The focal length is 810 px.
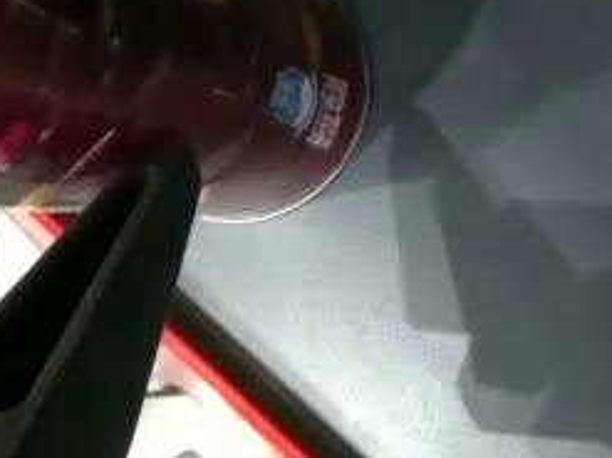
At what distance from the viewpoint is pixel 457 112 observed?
8.17 inches

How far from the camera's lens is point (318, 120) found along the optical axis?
0.612ft

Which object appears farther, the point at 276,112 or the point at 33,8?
the point at 276,112

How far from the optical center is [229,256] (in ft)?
0.73

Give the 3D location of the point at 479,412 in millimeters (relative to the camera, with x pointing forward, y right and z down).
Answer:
(201, 44, 46)

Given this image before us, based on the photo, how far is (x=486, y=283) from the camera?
0.663ft

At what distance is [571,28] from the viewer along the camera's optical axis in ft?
0.66

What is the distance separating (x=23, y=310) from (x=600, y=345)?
143 millimetres

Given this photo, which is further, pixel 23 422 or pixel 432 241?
pixel 432 241

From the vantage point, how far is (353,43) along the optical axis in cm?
20.3

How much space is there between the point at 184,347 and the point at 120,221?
0.12 meters

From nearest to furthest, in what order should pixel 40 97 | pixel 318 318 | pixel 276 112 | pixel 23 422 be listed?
pixel 23 422, pixel 40 97, pixel 276 112, pixel 318 318

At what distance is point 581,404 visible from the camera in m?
0.19

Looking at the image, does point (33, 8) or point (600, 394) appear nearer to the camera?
point (33, 8)

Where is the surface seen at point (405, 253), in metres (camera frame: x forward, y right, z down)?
(0.209, 0.026, 0.006)

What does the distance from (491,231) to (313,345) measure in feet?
0.18

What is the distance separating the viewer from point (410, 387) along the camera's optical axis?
0.21m

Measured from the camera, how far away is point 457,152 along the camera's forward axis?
0.678 feet

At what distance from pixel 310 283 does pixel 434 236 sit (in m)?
0.04

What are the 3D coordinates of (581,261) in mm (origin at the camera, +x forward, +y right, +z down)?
(195, 69, 8)

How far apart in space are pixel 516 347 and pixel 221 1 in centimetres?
11.3

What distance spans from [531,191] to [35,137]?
0.416 feet

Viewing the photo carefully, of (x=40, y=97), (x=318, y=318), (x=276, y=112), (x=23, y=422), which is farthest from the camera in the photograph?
(x=318, y=318)
